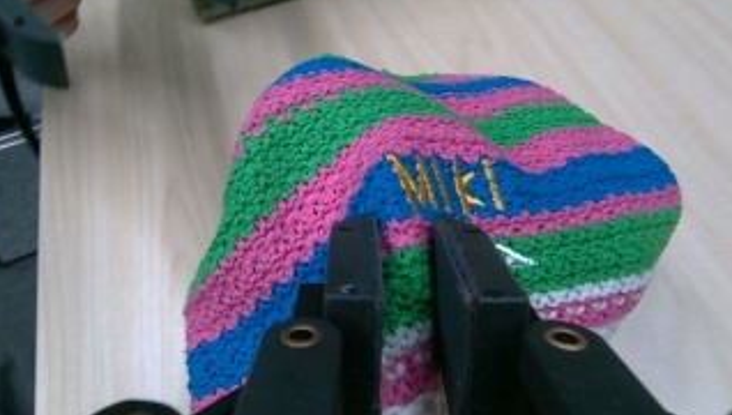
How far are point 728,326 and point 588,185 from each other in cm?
11.9

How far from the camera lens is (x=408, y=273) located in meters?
0.091

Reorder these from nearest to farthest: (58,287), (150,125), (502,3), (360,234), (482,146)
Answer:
(360,234)
(482,146)
(58,287)
(150,125)
(502,3)

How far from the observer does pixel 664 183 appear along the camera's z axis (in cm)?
13.2

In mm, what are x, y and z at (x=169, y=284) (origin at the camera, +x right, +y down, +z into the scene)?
(-90, 35, 224)

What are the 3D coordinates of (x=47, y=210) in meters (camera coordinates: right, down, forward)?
(-0.166, 0.002, 0.255)

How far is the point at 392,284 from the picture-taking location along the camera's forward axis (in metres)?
0.090

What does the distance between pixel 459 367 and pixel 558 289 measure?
0.136 feet

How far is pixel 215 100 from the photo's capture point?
0.285 m

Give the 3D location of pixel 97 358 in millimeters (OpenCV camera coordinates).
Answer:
(-115, 64, 208)

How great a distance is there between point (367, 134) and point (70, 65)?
0.295m

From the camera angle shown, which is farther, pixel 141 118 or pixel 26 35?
pixel 141 118

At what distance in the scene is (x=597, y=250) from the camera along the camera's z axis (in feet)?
0.364

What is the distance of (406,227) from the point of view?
9.3 centimetres

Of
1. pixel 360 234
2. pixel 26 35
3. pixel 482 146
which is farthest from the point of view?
pixel 26 35

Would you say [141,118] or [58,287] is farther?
[141,118]

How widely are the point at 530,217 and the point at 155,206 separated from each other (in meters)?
0.199

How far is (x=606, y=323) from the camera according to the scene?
11.8 centimetres

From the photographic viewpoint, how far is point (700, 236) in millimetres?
210

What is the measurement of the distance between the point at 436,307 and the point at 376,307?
25 millimetres

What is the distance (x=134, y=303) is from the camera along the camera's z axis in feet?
0.725

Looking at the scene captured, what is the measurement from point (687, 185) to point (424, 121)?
170mm
